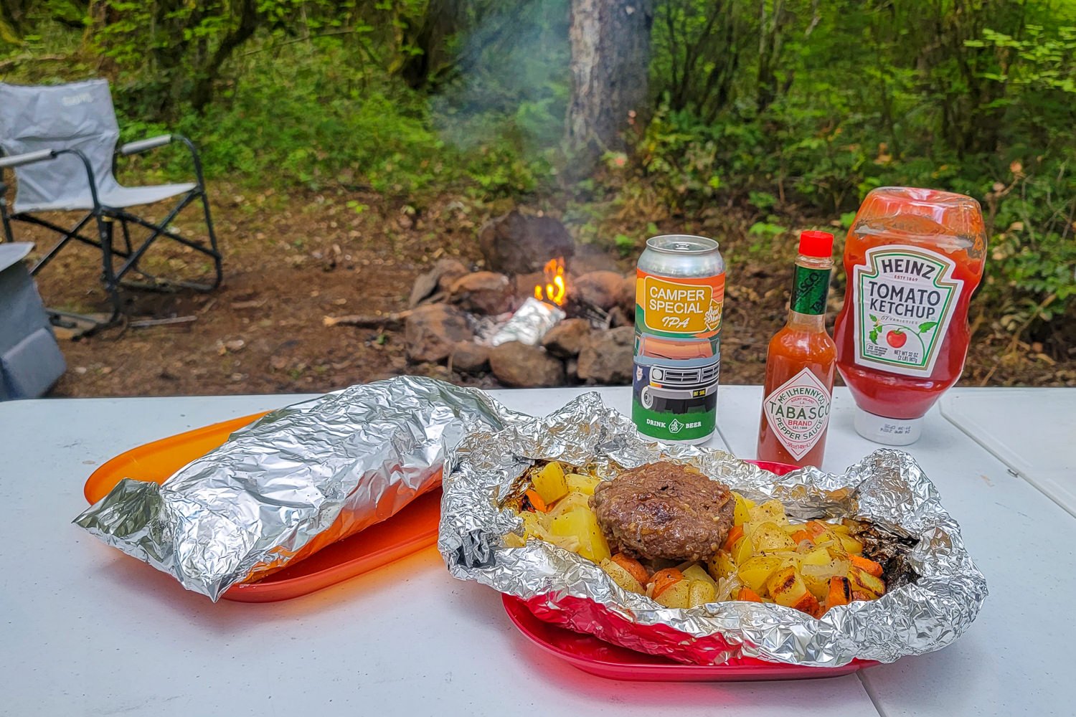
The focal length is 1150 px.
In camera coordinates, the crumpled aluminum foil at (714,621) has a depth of 655 millimeters.
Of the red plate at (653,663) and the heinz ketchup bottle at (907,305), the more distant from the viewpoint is the heinz ketchup bottle.
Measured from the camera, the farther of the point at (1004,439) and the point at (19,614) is the point at (1004,439).
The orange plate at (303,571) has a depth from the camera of 769 millimeters.
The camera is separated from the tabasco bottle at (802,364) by 835 millimeters.
